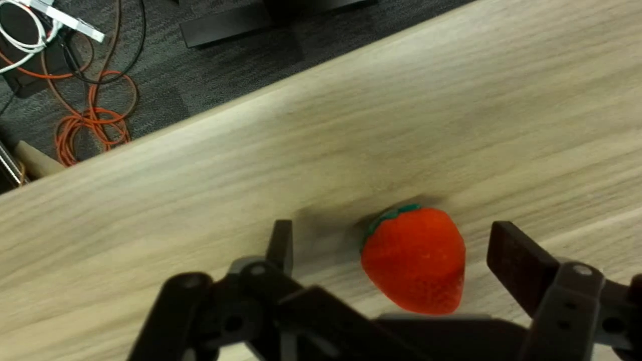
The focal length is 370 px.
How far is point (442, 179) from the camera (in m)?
0.18
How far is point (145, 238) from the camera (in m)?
0.18
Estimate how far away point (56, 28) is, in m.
1.11
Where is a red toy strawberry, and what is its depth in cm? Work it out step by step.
Position in the image: (414, 261)
Edge pixels: (361, 250), (465, 264)
Apparent span = √((465 - 361)² + (264 - 250)²) = 105 px
Real span ≈ 4.3 cm
Depth = focal length × real span / apparent span = 370 × 4.3 / 105 = 15.2 cm
